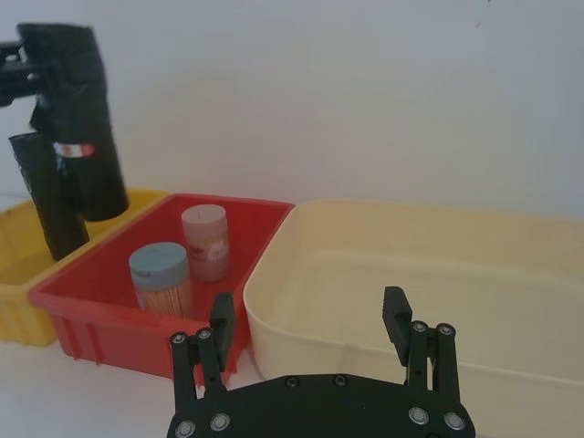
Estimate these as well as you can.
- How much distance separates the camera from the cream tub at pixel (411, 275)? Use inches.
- Somewhere near 17.1 in.
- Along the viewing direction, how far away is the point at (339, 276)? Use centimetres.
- It's about 43.6 cm away.
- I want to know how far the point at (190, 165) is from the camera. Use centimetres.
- 56.0 cm.
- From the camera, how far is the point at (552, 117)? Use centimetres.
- Roughly 39.3 cm from the viewpoint.
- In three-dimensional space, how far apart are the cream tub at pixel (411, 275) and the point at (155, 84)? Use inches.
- That's roughly 17.3 in.
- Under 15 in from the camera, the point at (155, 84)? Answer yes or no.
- no
